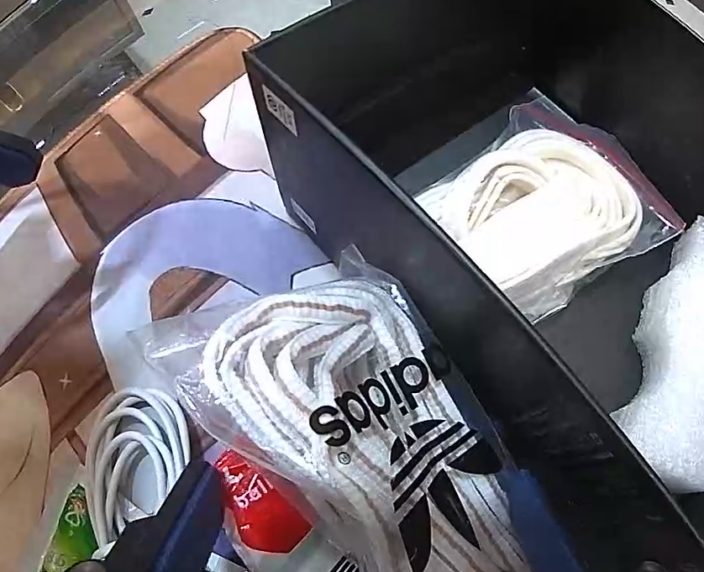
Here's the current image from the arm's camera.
deeper of pixel (598, 359) and pixel (340, 419):
pixel (598, 359)
lens-to-pixel (77, 183) distance:
19.7 centimetres
d_depth(pixel (572, 67), pixel (654, 371)):
3.3 centimetres
excess range of pixel (226, 123) relative to pixel (307, 151):
7.9 centimetres
true distance pixel (340, 419) to pixel (598, 359):
9.7 centimetres
